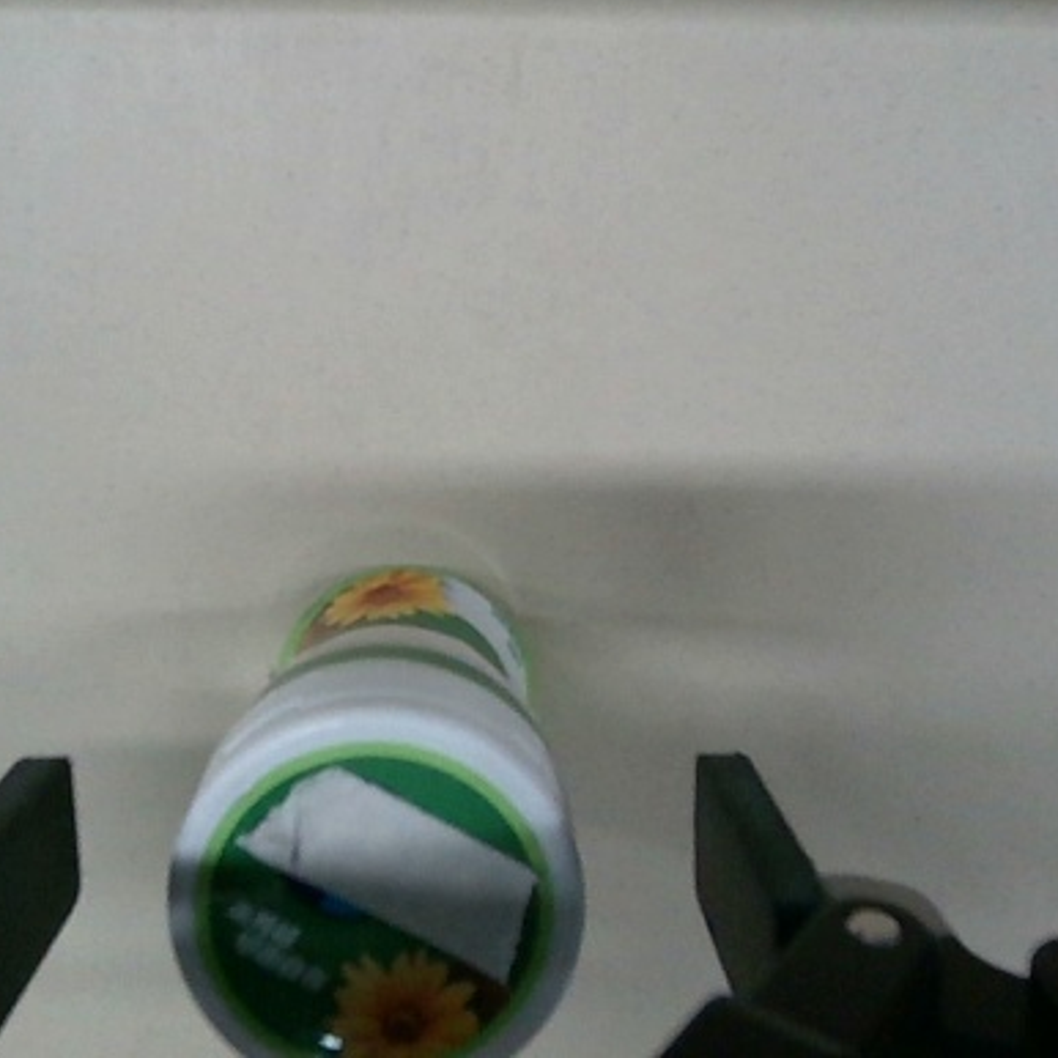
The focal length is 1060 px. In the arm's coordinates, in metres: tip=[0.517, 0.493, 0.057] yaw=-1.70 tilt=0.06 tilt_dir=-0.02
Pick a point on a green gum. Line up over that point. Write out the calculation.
Green gum: at (385, 851)
Spot straight below the gripper: (390, 764)
Error right in the picture ~ 0.000 m
Error up in the picture ~ -0.003 m
Picture right, in the arm's axes = (cos(yaw), sin(yaw)) = (cos(-1.70), sin(-1.70)) = (-0.129, -0.992)
Picture up, in the arm's axes = (-sin(yaw), cos(yaw)) = (0.992, -0.129)
Move = error right * picture right + error up * picture up = 0.000 * (-0.129, -0.992) + (-0.003) * (0.992, -0.129) = (-0.003, 0.000) m
New position = tip + move = (0.517, 0.493) + (-0.003, 0.000) = (0.514, 0.493) m
Length of the move = sqrt((-0.003)**2 + 0.000**2) = 0.003 m
Lined up before the move (within 0.02 m)? 0.003 < 0.02, so yes
